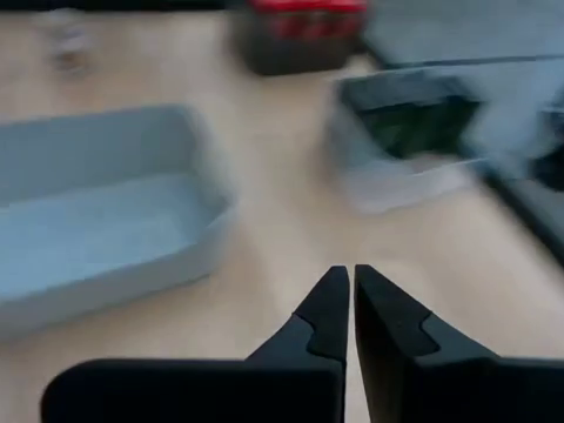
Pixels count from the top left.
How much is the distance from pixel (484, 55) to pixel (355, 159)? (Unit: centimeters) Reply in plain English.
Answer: roughly 286 cm
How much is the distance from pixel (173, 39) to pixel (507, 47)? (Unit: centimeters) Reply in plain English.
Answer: roughly 310 cm
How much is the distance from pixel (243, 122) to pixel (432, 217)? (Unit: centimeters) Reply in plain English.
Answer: roughly 25 cm
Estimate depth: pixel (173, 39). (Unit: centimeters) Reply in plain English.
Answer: Estimated at 56 cm.
